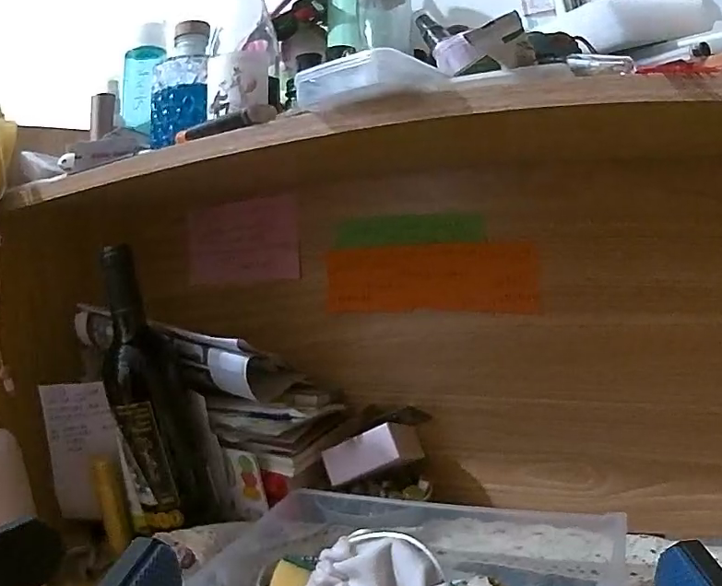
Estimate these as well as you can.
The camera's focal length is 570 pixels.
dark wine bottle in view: yes
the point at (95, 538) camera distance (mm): 514
